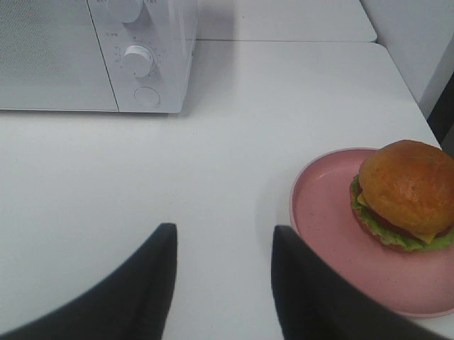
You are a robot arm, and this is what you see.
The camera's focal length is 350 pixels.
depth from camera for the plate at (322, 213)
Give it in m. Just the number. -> 0.416
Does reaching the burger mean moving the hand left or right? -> right
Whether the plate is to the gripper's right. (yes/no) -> yes
